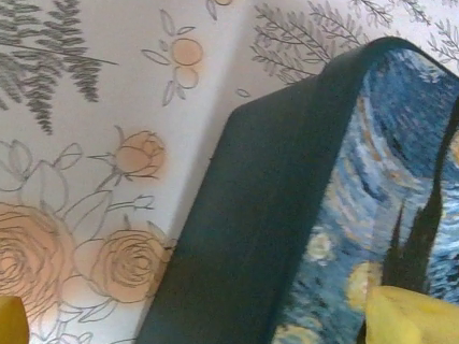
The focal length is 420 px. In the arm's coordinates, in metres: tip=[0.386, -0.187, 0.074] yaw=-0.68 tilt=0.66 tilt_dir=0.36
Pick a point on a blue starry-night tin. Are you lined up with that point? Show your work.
Blue starry-night tin: pixel (267, 246)
Where the gripper would land if it went straight down: (129, 273)
Offset right in the picture: about 0.018 m
Offset up in the picture: about 0.014 m
Picture right, in the arm's axes = (cos(yaw), sin(yaw)) = (cos(-0.68), sin(-0.68)) = (0.778, -0.629)
Picture up, in the arm's axes = (-sin(yaw), cos(yaw)) = (0.629, 0.778)
Move = offset right * picture right + offset up * picture up = 0.018 * (0.778, -0.629) + 0.014 * (0.629, 0.778) = (0.023, 0.000) m
Goal = tip + move = (0.386, -0.187) + (0.023, 0.000) = (0.409, -0.187) m
Length of the move = sqrt(0.023^2 + 0.000^2) = 0.023 m
Lined up (within 0.02 m)? 0.023 >= 0.02, so no
